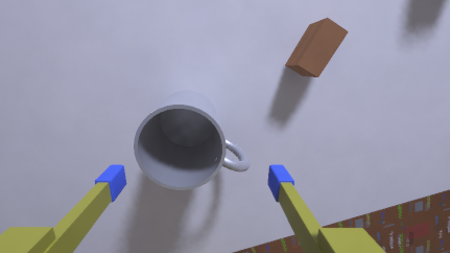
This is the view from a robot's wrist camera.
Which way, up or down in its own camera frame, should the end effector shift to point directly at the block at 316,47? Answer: up
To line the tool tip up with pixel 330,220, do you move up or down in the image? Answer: down
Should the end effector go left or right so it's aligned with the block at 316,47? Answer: right
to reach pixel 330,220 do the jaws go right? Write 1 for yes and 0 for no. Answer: 1
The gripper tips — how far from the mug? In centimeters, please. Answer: 12.8
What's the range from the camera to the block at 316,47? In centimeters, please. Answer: 20.3
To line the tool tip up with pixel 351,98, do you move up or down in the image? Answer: up
